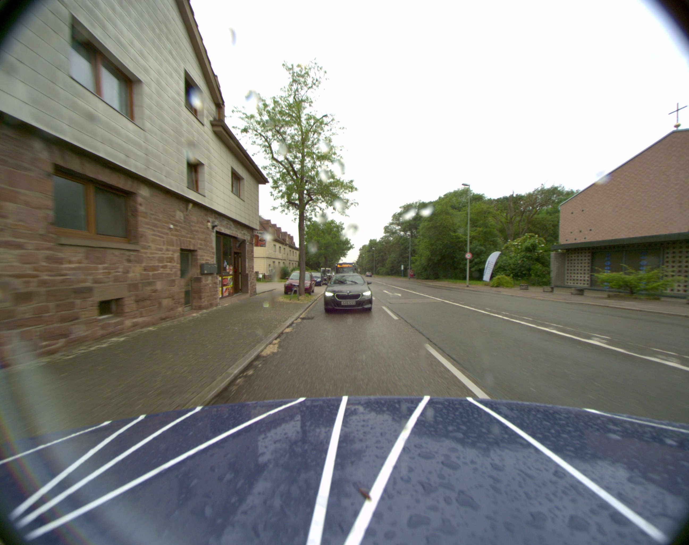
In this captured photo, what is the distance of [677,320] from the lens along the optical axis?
834cm

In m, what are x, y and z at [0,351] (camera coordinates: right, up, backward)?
(-4.74, -1.04, -3.33)

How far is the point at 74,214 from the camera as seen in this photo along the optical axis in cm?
462

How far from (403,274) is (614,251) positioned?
47465mm

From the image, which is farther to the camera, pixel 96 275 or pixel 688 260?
pixel 688 260

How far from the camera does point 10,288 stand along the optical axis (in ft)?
11.5

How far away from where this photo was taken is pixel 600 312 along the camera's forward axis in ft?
31.6

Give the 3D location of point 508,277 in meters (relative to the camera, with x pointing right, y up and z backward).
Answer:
(15.35, -0.22, -22.84)

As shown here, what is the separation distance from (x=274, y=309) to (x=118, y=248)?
534 cm

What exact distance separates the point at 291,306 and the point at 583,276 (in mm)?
25660

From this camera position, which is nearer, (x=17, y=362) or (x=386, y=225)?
(x=17, y=362)

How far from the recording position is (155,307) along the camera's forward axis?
6.22 meters

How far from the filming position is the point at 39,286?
3.86m

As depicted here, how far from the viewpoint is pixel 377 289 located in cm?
2071

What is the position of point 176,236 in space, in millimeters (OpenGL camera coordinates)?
(-5012, 1152, -7159)

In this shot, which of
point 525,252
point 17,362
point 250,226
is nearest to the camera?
point 17,362

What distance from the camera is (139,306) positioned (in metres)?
5.64

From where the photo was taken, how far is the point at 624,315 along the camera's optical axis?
9171mm

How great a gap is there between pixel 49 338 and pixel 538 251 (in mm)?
33815

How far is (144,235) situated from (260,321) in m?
3.79

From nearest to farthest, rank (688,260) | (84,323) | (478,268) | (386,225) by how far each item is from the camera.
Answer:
(84,323) → (688,260) → (478,268) → (386,225)

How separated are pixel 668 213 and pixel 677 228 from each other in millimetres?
1331

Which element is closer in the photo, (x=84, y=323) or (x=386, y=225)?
(x=84, y=323)
